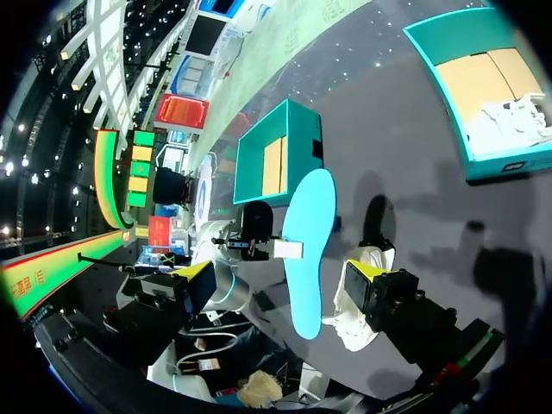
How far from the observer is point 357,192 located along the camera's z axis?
0.443m

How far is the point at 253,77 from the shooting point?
324.9cm

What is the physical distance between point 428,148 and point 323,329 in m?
0.570

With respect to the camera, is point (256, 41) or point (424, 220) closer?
point (424, 220)

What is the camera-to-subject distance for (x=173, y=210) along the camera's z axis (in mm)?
6747

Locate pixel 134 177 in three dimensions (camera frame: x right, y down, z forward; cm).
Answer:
(-599.4, -88.2, 577.4)

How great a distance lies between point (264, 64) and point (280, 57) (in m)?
0.667

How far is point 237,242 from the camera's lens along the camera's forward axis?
0.283 m

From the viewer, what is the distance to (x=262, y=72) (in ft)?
9.508

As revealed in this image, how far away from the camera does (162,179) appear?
19.459ft

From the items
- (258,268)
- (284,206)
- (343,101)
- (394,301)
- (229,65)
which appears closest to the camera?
(394,301)

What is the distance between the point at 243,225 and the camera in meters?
0.317

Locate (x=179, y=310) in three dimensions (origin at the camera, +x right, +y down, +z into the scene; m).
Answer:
(-0.045, 0.050, 0.062)

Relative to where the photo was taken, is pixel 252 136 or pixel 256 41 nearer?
pixel 252 136

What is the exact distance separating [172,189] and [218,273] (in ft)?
23.293

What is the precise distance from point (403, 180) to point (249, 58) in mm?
5089

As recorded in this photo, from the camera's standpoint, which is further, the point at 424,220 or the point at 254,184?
the point at 254,184

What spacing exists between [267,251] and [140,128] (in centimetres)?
866.3

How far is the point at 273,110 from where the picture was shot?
0.557m

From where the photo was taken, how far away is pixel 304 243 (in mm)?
243

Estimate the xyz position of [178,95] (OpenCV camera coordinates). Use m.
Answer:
(-4.097, -4.148, 5.654)

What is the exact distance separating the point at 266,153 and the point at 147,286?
0.821 metres

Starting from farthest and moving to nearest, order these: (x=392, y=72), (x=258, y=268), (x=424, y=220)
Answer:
(x=258, y=268) → (x=392, y=72) → (x=424, y=220)
